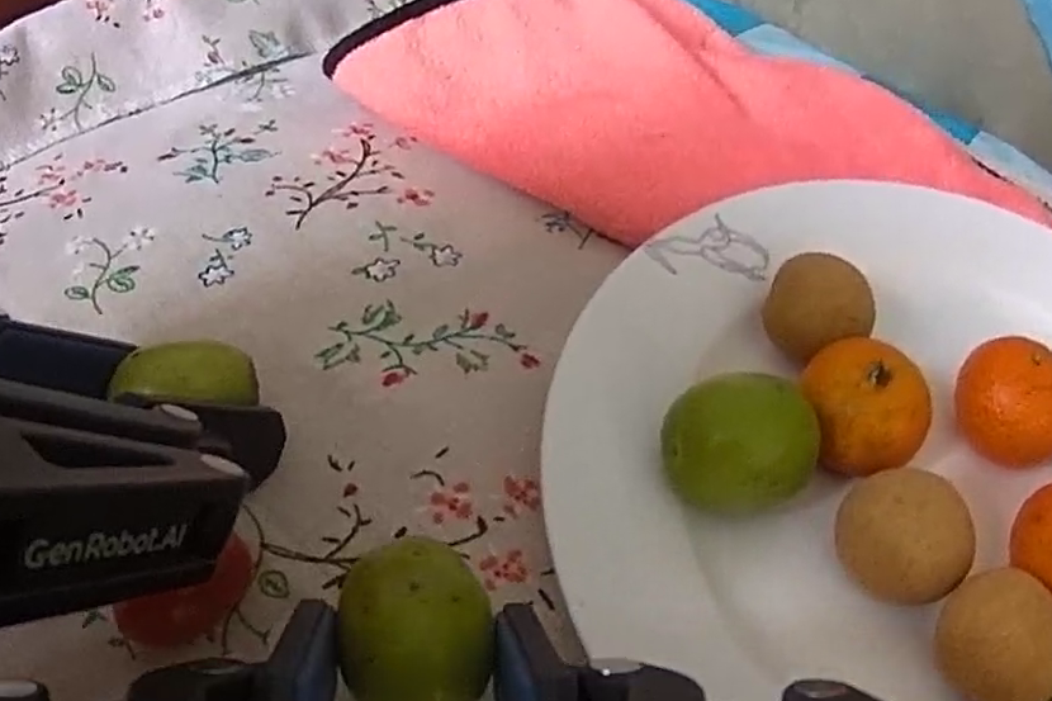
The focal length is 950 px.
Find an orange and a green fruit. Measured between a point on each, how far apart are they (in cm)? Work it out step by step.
Orange: at (1017, 393), depth ≈ 18.4 cm
Green fruit: at (742, 439), depth ≈ 18.0 cm
Difference across the image ≈ 7.4 cm
Depth difference = 18.4 − 18.0 = 0.4 cm
Straight-line distance = √(difference across the image² + depth difference²) = √(7.4² + 0.4²) = 7.4 cm
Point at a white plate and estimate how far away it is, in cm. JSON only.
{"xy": [749, 605], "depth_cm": 18.1}
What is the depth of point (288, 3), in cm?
36.9
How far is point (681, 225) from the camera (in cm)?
24.1
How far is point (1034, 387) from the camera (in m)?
0.183
